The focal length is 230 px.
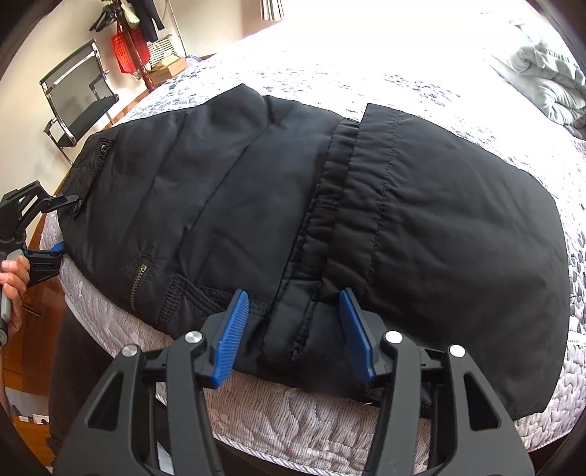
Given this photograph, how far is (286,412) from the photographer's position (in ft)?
0.377

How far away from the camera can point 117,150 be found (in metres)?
0.201

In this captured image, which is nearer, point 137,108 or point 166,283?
point 166,283

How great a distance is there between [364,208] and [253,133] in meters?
0.129

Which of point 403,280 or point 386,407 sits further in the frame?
point 403,280

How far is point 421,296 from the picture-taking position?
0.322ft

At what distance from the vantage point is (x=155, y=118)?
0.716 feet

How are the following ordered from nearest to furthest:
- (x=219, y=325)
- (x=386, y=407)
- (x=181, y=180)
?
1. (x=386, y=407)
2. (x=219, y=325)
3. (x=181, y=180)

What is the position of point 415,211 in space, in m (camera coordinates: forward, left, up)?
(0.111, -0.067, 0.016)

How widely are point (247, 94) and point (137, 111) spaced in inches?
16.70

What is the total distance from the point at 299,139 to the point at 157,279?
5.75 inches

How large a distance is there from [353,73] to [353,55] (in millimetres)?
194

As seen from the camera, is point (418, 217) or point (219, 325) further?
point (418, 217)

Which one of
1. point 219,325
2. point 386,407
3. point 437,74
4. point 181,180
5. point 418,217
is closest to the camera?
point 386,407

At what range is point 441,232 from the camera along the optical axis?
0.105 m

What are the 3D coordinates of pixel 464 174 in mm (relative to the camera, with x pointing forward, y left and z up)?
(114, -115, 44)

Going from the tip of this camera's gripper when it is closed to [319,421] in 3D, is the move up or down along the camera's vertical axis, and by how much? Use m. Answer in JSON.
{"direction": "down", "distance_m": 0.081}

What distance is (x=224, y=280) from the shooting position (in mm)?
126

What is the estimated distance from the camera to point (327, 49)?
1.532 feet

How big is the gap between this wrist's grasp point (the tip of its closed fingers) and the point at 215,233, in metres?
0.066

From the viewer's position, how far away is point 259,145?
0.171 m

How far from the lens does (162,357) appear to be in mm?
65

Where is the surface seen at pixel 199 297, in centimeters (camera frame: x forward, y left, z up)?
(12.3, 5.6, -3.4)

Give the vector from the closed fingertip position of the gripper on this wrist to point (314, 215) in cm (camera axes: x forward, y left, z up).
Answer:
(0.7, -1.1, 5.2)

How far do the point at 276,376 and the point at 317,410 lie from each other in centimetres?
4.1

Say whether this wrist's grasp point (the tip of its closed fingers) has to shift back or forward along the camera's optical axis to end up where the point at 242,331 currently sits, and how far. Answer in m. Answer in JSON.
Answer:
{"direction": "back", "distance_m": 0.025}

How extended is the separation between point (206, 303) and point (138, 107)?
0.600m
